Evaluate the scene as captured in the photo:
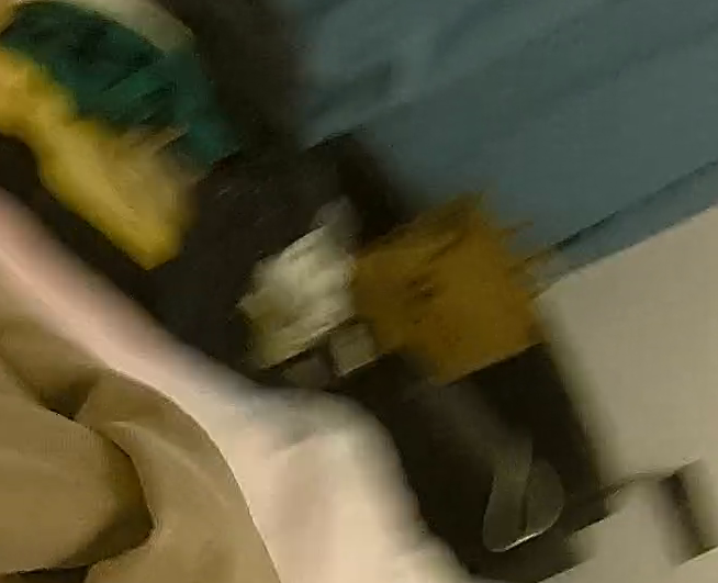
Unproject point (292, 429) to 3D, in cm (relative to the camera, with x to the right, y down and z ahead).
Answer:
(-4.5, 9.4, 55.5)

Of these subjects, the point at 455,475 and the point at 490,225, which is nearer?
the point at 455,475

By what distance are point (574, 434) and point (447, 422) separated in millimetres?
515

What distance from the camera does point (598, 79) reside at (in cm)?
157.4

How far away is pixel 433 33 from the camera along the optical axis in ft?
4.598

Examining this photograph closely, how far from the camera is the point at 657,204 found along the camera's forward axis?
5.886ft

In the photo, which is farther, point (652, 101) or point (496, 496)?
point (652, 101)

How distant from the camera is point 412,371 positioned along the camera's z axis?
1020mm

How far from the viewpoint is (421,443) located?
3.428ft

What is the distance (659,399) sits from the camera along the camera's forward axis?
157.8cm

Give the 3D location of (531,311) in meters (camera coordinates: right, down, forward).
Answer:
(0.352, 0.031, 1.652)

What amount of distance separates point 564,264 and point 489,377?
1.533ft

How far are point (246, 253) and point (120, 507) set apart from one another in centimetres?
93.0

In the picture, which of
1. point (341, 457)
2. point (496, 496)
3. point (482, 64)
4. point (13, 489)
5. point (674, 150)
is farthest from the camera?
point (674, 150)

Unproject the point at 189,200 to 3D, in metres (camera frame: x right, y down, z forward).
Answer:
(-0.205, -0.116, 1.000)

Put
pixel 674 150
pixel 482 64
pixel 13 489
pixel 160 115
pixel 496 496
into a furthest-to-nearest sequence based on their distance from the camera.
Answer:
pixel 674 150 > pixel 482 64 > pixel 496 496 > pixel 160 115 > pixel 13 489

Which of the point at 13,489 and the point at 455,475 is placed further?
the point at 455,475

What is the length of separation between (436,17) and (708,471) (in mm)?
953

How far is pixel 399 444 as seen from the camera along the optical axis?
1.039 m

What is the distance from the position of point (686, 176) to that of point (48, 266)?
164.4 centimetres

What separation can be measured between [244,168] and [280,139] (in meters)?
0.068

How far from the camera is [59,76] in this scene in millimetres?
872

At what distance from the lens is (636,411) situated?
1.590 m
